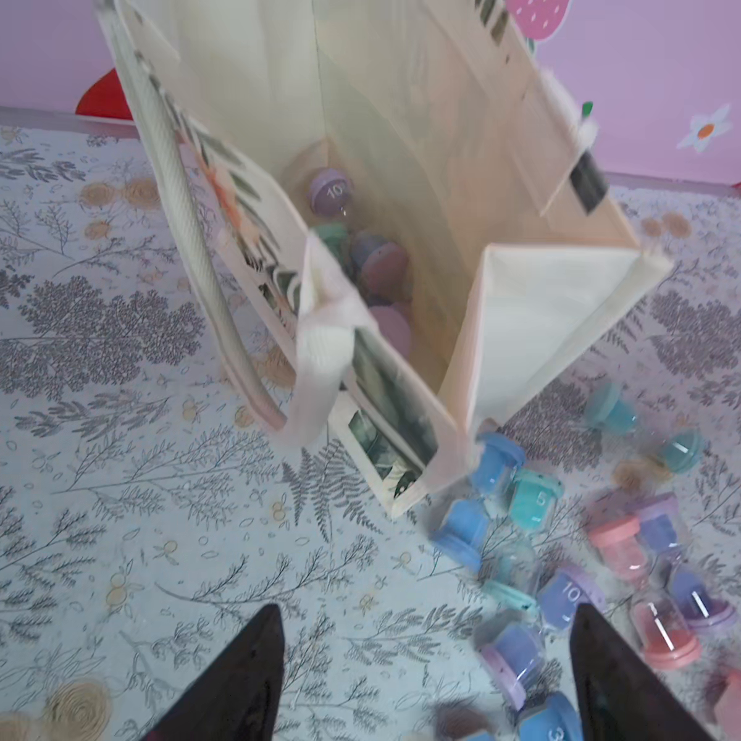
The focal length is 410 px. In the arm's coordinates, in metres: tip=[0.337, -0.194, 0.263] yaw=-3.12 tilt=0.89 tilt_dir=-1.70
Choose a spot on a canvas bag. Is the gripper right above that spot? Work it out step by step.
Canvas bag: at (548, 307)
Where the gripper would land: (371, 589)
Offset right in the picture ≈ 0.048 m
Offset up in the picture ≈ 0.097 m
Picture right, in the arm's axes = (cos(yaw), sin(yaw)) = (cos(-3.12), sin(-3.12)) = (-1.000, -0.022)
Picture up, in the arm's axes = (-sin(yaw), cos(yaw)) = (0.022, -1.000)
Move = offset right · picture right + offset up · picture up = 0.048 · (-1.000, -0.022) + 0.097 · (0.022, -1.000) = (-0.046, -0.098) m
Goal = tip + move = (0.337, -0.194) + (-0.046, -0.098) = (0.291, -0.292) m
Distance to move = √((-0.046)² + (-0.098)²) = 0.108 m
Lined up (within 0.02 m)? 0.108 ≥ 0.02, so no
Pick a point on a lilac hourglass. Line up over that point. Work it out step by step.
Lilac hourglass: at (332, 189)
Where the gripper would land: (371, 589)
Offset right in the picture ≈ -0.057 m
Offset up in the picture ≈ 0.296 m
Picture right, in the arm's axes = (cos(yaw), sin(yaw)) = (cos(-3.12), sin(-3.12)) = (-1.000, -0.022)
Picture up, in the arm's axes = (-sin(yaw), cos(yaw)) = (0.022, -1.000)
Move = offset right · picture right + offset up · picture up = -0.057 · (-1.000, -0.022) + 0.296 · (0.022, -1.000) = (0.064, -0.295) m
Goal = tip + move = (0.337, -0.194) + (0.064, -0.295) = (0.401, -0.489) m
Distance to move = √(0.064² + (-0.295)²) = 0.302 m
Already lined up (within 0.02 m)? 0.302 ≥ 0.02, so no
